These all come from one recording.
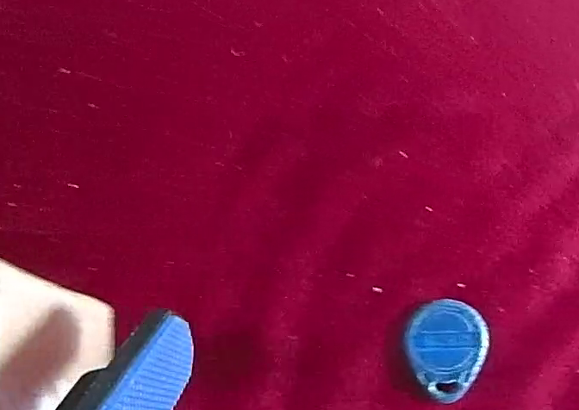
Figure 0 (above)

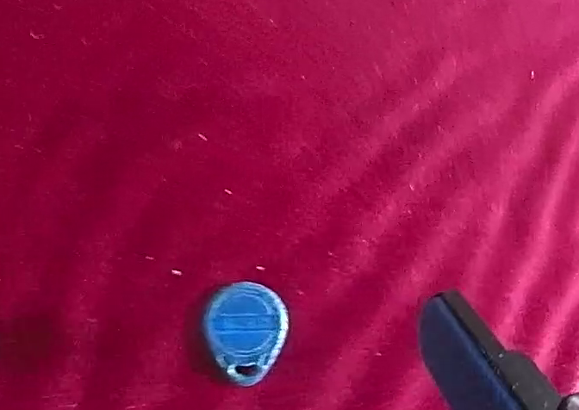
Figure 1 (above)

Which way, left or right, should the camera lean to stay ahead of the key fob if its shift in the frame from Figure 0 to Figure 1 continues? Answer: left
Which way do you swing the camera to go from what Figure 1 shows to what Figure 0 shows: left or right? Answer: left
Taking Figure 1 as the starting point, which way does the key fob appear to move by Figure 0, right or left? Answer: right
